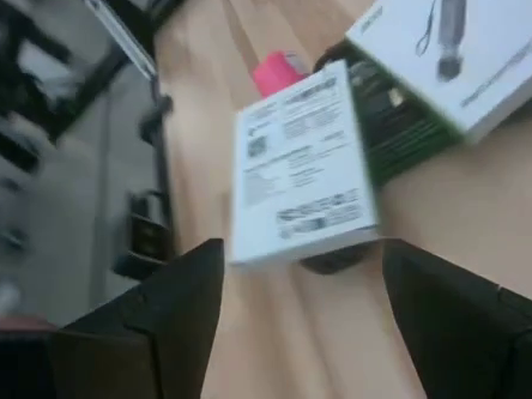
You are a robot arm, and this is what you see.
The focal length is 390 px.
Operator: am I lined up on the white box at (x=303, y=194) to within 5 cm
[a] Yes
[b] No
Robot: [a]
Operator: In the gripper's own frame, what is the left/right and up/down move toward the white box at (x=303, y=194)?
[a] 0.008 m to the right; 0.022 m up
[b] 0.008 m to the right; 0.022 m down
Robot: [b]
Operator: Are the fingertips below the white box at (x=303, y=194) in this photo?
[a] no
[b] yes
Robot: [b]
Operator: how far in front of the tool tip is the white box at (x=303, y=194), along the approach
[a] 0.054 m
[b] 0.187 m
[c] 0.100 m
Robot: [c]
